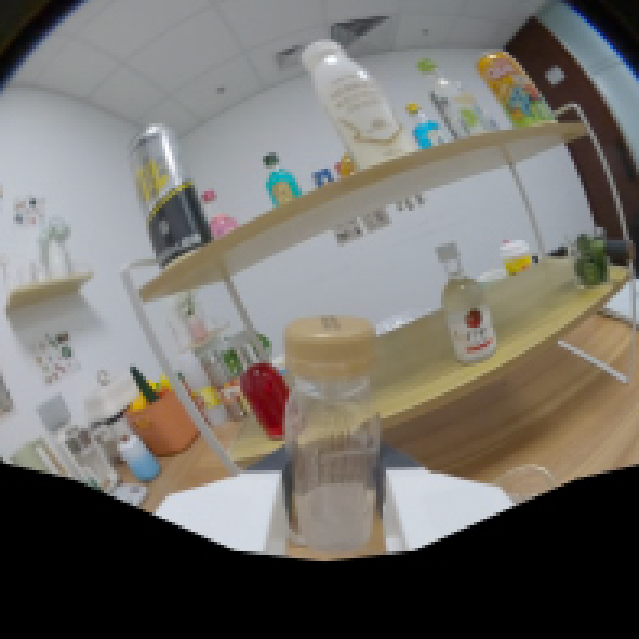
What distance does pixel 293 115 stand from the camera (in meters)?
1.766

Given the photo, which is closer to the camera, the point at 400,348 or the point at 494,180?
the point at 400,348

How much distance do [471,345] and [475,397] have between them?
251 mm

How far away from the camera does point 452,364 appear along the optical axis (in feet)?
0.746

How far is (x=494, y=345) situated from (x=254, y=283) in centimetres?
200.4

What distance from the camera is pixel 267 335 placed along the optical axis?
2162mm

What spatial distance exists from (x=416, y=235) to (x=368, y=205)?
182.0 cm

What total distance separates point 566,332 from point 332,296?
6.206 feet

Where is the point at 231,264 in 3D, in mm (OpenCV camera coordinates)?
(-88, -54, 270)

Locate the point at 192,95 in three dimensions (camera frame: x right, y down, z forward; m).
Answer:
(-0.938, -1.612, 1.399)

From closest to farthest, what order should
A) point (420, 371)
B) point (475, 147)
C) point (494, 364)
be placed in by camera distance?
point (475, 147), point (494, 364), point (420, 371)

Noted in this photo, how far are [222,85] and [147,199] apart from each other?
2.126 m

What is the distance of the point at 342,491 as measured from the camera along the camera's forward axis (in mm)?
94

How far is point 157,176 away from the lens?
0.186m

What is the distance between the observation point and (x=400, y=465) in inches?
3.80

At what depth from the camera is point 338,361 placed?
84 millimetres

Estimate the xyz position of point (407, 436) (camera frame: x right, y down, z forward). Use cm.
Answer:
(13.2, 17.9, 39.2)

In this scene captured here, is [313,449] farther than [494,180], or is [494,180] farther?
[494,180]

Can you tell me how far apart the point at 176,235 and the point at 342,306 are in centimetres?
189.0

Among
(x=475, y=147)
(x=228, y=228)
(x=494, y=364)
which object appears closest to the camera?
(x=475, y=147)

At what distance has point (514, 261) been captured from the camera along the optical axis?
57.2 cm

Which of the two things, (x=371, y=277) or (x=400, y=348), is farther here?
(x=371, y=277)

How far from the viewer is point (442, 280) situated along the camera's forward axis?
1955 mm
